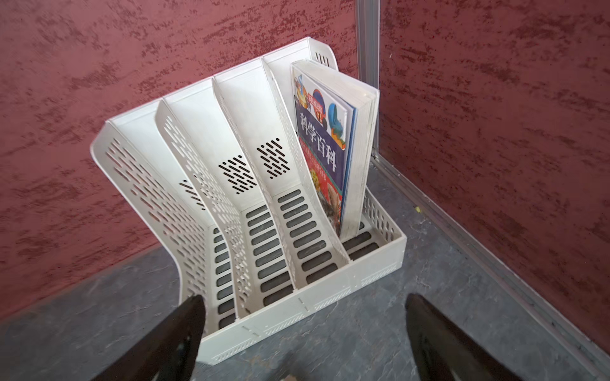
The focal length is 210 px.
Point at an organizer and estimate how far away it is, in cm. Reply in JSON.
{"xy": [202, 159], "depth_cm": 37.8}
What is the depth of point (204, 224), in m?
0.48
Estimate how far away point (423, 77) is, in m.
0.35
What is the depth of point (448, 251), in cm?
34.4
